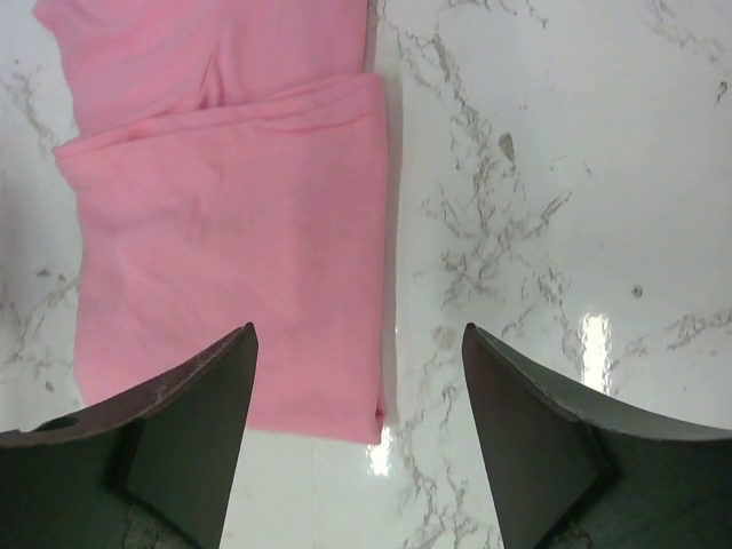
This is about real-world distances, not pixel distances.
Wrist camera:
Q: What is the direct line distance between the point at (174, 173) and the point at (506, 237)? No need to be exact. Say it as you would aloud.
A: twenty centimetres
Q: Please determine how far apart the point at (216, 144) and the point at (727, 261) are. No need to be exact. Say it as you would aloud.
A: twenty-seven centimetres
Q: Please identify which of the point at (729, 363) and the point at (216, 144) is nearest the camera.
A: the point at (729, 363)
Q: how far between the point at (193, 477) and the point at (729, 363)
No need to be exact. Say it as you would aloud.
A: twenty-three centimetres
